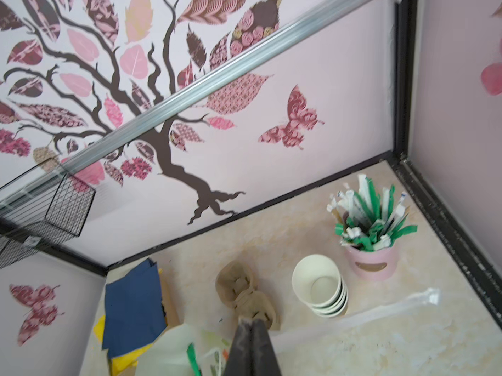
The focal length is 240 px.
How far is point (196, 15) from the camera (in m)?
0.45
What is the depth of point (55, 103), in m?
0.54
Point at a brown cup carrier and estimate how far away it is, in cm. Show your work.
Pixel: (250, 304)
Edge pixels: (232, 309), (261, 291)
Span in pixels = √((261 - 232)² + (309 - 291)²) = 34 px
Actual span ≈ 8.5 cm
Depth = focal length · actual span / span in pixels = 240 · 8.5 / 34 = 60.0 cm
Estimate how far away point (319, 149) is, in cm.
72.2
